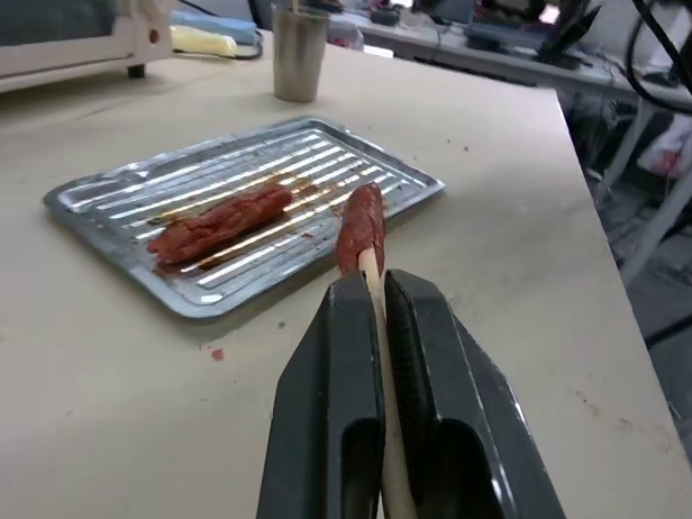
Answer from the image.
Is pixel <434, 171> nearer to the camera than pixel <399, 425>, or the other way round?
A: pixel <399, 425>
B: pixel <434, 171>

A

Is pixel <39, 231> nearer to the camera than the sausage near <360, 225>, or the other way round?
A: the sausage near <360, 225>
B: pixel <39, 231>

A

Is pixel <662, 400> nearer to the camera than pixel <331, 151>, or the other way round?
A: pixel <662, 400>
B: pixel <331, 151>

A

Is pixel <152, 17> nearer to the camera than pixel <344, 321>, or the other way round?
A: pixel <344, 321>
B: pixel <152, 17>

A

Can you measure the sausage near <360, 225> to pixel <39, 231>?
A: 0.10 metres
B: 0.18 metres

B

